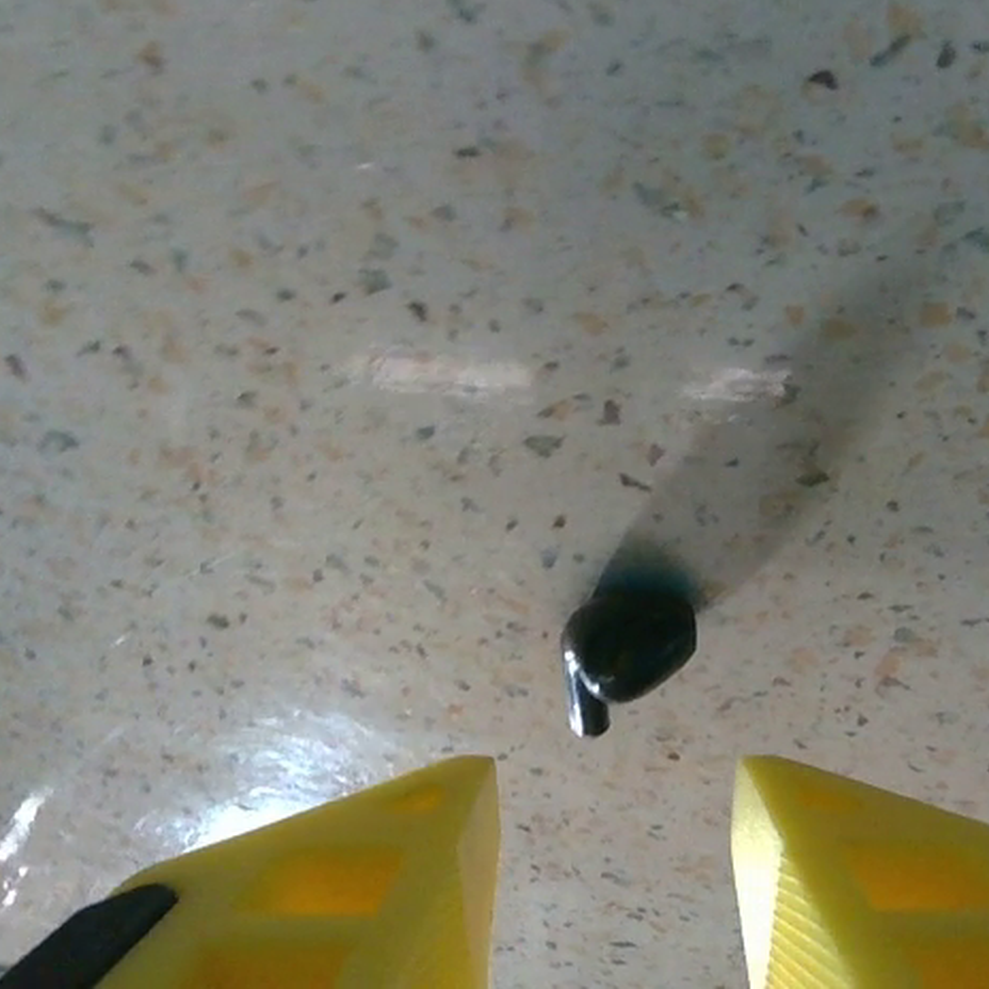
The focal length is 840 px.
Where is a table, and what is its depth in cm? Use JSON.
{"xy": [237, 288], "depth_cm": 9.5}
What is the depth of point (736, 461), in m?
0.096
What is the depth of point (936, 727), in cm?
11.7
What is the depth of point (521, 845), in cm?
16.0
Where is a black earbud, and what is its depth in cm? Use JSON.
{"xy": [627, 638], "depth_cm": 10.7}
